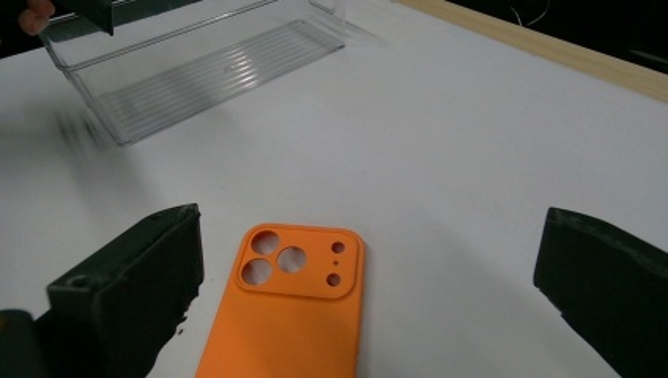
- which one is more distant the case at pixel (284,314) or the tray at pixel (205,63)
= tray
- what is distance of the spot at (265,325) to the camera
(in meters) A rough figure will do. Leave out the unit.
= 0.17
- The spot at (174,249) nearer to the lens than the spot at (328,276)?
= yes
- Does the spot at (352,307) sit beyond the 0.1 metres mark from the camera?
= yes
